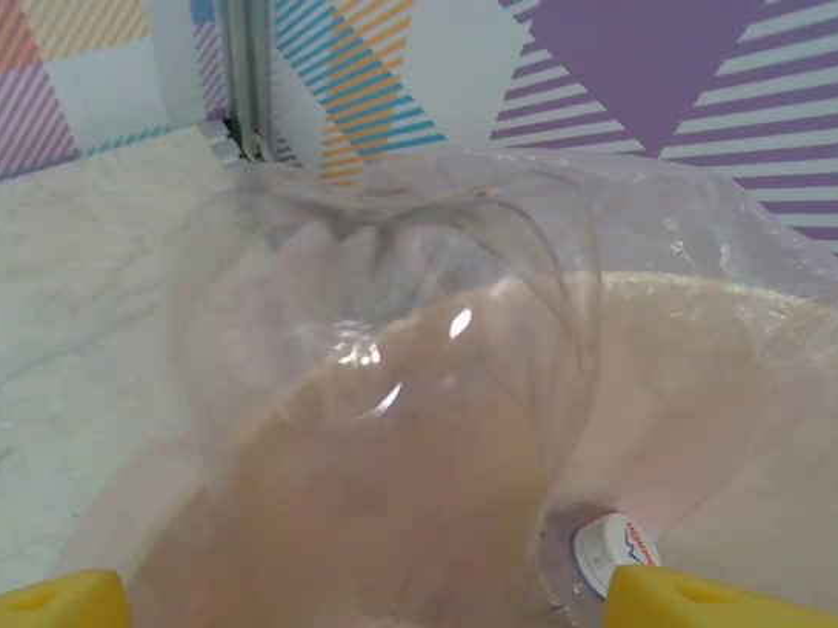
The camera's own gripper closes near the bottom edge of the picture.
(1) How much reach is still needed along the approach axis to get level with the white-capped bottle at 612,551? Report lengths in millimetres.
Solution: 116 millimetres
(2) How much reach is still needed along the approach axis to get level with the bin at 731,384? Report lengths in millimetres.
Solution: 84 millimetres
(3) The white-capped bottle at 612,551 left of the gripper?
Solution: No
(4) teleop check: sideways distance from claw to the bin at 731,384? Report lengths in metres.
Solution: 0.105 metres to the right
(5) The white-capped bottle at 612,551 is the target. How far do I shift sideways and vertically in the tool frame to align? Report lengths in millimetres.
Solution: 100 millimetres to the right and 98 millimetres down
